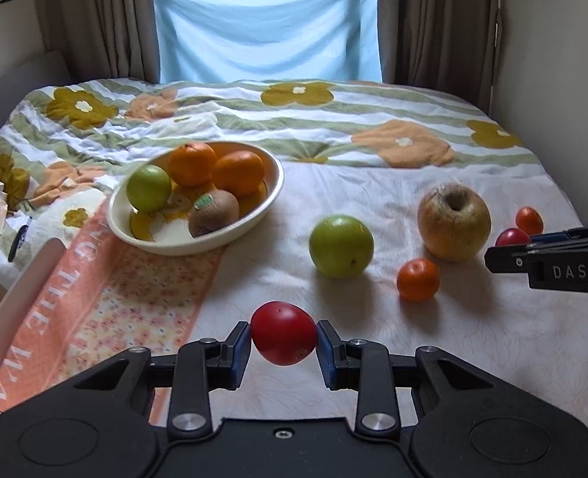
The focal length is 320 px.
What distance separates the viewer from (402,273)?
25.0 centimetres

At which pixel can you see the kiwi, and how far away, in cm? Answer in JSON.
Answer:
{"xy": [213, 212], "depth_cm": 28.2}

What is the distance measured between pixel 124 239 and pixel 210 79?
1517mm

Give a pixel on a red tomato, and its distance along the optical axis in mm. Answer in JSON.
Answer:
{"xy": [283, 332], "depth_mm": 132}

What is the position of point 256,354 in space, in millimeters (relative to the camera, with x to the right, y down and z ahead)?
(-27, 85, 226)

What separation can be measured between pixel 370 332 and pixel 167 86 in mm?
1395

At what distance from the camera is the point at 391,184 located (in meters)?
0.371

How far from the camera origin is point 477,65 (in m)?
1.165

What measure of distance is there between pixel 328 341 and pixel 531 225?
1.040ft

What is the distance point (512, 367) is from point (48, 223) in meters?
0.890

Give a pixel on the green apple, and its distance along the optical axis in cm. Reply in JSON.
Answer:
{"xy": [341, 245], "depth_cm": 25.2}

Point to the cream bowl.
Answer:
(177, 243)

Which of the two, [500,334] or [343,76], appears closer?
[500,334]

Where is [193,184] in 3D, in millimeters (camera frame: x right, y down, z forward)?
(-118, -65, 363)

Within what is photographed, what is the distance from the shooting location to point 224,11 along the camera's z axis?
4.148ft

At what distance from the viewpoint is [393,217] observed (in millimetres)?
331

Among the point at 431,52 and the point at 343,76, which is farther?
the point at 343,76

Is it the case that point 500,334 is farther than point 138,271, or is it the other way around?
point 138,271

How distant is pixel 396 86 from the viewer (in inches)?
46.53

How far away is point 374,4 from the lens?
121.2cm

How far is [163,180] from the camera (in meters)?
0.331
